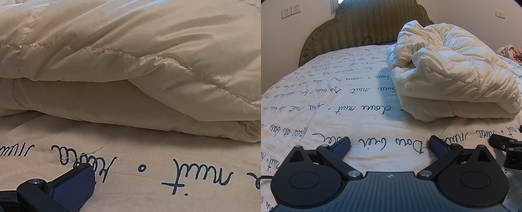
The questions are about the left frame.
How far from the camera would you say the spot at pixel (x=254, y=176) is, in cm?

13.8 cm.

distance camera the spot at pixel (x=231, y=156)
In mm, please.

151 mm.

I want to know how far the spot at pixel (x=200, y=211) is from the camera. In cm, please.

12.6 cm.

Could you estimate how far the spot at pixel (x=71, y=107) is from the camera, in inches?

7.0 in.

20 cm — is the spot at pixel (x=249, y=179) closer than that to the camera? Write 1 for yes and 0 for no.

1

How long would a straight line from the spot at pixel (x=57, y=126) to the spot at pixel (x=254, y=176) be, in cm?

13.5 cm.

